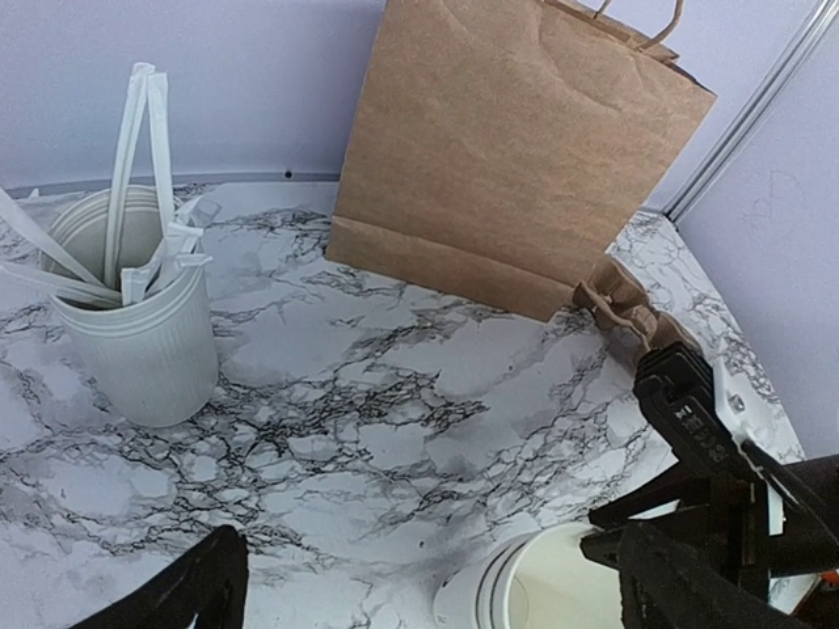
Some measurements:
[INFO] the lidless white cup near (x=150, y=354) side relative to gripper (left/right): Left.
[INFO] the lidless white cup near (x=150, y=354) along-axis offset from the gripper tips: 0.139 metres.
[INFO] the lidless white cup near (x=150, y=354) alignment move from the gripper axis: Left: 0.168 metres / down: 0.026 metres.
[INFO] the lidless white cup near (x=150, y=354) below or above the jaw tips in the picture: Above.
